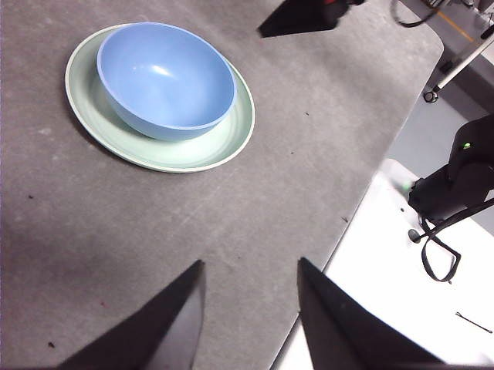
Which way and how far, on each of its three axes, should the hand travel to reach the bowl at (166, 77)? Left: 10.2cm, then up: 4.6cm, then forward: 32.3cm.
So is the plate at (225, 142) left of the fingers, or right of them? Left.
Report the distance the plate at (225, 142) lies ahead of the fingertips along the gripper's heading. 29.4cm.
